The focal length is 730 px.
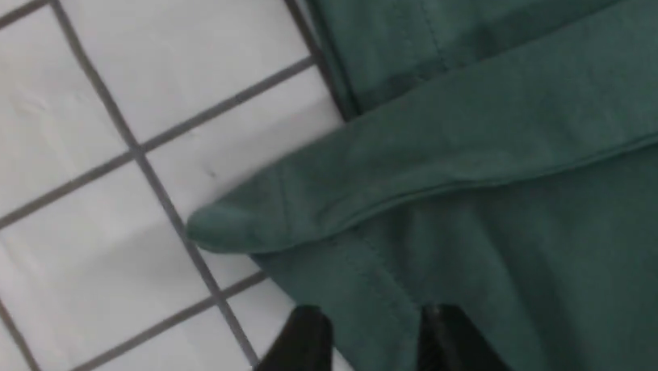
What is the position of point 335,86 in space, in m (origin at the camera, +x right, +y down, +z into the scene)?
(0.002, -0.023, 0.168)

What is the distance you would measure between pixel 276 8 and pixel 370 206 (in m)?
0.050

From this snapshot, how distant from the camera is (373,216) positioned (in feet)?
0.563

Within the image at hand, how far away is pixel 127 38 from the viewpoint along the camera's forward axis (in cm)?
16.8

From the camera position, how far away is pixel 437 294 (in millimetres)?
174

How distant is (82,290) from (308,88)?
7.3 cm

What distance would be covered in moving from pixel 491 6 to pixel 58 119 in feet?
0.336

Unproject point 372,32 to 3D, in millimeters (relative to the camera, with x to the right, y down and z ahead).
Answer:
(10, -35, 164)

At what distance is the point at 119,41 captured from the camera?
0.168 metres

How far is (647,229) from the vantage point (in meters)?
0.168

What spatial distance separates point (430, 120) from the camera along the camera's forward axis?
16.7 cm

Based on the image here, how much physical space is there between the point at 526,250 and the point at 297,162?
0.058 m

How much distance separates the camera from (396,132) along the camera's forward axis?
16.8cm

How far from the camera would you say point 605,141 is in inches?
6.54

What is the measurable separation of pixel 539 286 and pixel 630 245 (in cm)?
2.3

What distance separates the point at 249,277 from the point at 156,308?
0.079 feet

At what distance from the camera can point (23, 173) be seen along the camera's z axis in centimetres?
17.4

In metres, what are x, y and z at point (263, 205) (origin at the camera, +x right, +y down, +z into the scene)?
(-0.015, 0.005, 0.172)
